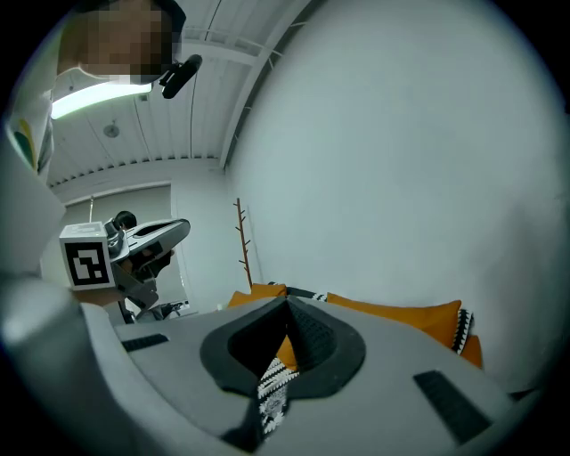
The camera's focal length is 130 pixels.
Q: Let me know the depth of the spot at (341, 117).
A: 54.1 cm
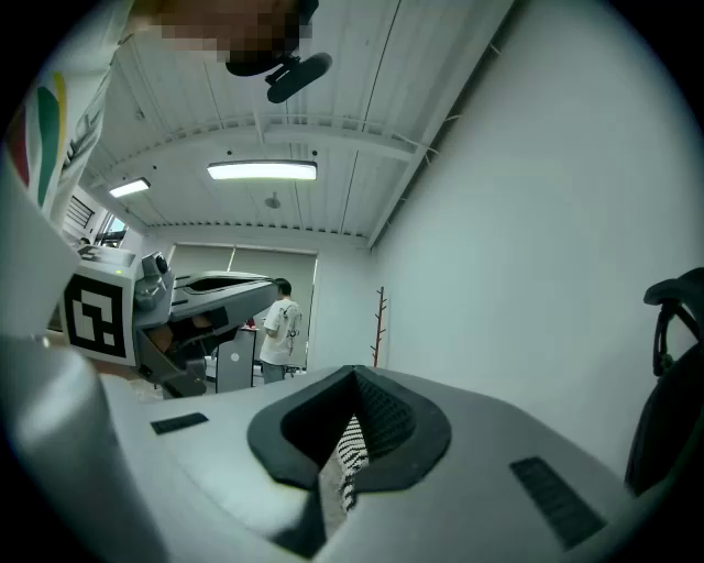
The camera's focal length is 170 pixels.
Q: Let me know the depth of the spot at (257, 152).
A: 146.2 cm
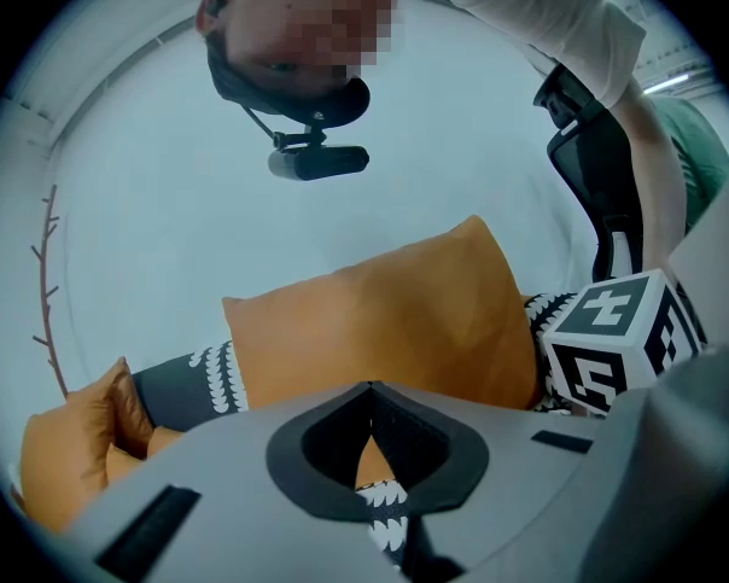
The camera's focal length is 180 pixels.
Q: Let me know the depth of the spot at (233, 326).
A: 25.5 cm
